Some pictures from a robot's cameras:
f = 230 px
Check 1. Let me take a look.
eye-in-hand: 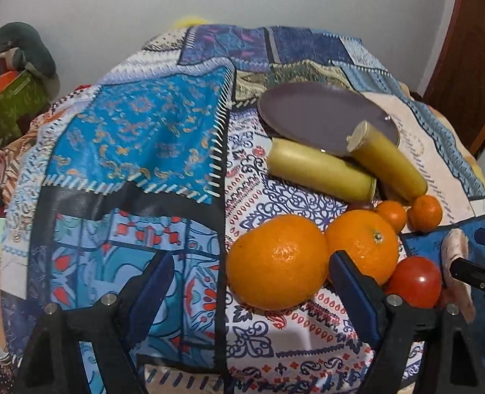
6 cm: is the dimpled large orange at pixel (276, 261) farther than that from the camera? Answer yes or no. Yes
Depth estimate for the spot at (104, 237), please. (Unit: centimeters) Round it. About 15 cm
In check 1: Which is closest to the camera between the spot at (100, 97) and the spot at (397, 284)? The spot at (397, 284)
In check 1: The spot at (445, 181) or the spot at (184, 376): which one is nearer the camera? The spot at (184, 376)
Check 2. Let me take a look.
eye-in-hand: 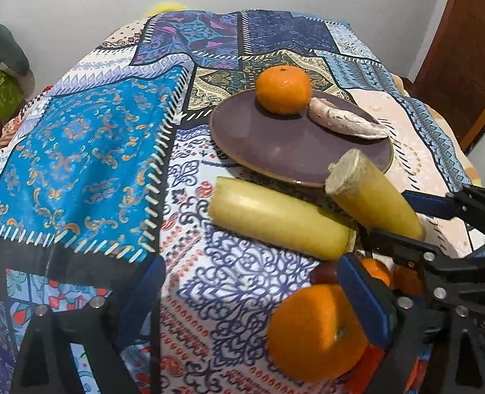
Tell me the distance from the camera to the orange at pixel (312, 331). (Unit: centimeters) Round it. About 10 cm
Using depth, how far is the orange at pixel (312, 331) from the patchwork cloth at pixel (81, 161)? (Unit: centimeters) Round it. About 23 cm
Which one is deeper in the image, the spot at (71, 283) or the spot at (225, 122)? The spot at (225, 122)
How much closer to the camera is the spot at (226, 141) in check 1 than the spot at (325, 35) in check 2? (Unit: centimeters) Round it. 15 cm
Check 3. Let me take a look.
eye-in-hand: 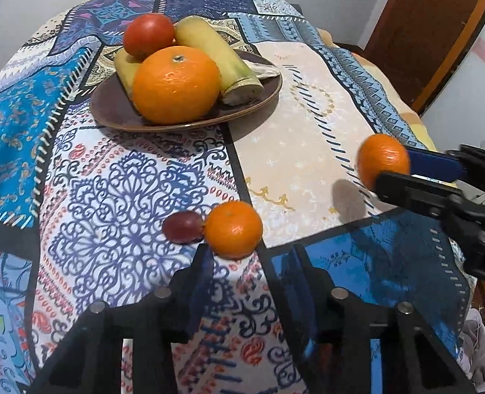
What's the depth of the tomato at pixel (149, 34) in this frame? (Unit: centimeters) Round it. About 15 cm
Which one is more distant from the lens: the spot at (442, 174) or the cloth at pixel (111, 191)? The cloth at pixel (111, 191)
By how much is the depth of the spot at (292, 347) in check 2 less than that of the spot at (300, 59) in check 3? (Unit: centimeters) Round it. 16 cm
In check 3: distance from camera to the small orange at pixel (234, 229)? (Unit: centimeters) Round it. About 12 cm
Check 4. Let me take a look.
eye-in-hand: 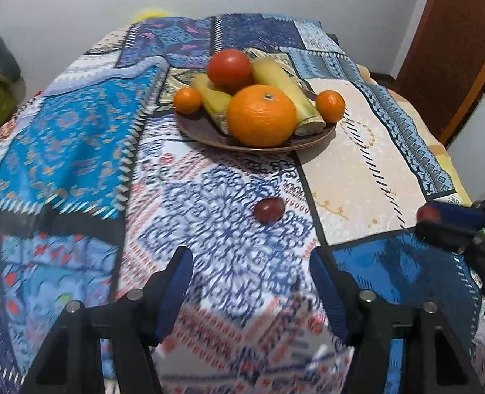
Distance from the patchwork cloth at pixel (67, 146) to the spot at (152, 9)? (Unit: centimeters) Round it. About 116 cm
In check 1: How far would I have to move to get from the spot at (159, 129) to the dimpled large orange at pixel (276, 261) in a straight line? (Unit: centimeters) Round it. About 19 cm
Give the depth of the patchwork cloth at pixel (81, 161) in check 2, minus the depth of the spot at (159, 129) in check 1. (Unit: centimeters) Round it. -5 cm
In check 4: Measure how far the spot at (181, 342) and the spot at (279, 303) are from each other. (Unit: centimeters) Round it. About 8 cm
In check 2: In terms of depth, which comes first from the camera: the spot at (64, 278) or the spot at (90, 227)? The spot at (64, 278)
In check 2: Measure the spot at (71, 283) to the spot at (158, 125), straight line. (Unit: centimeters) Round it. About 17 cm
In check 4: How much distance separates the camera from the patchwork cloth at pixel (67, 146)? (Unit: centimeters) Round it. About 20 cm
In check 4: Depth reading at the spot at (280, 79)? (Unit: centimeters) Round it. About 22 cm
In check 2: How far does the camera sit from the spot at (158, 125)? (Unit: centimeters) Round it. About 21 cm
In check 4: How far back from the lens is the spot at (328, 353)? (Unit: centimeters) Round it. About 12 cm
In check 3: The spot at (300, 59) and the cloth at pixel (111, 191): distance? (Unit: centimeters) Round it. About 28 cm
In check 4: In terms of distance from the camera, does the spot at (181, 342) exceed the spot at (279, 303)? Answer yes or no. No
